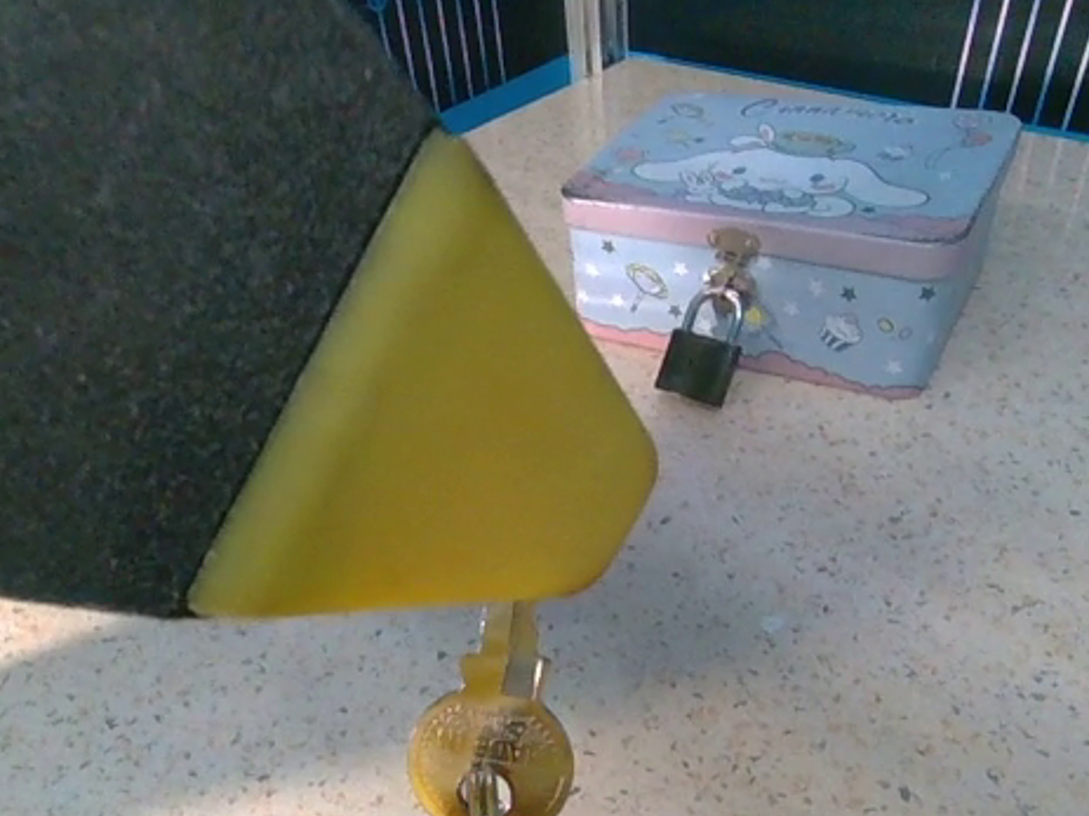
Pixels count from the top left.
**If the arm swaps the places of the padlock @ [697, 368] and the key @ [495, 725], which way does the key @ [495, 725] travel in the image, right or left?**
right

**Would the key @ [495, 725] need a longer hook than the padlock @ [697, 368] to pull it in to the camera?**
no

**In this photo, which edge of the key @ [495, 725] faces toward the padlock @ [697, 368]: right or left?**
right

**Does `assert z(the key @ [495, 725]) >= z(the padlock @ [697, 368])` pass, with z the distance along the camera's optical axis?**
no

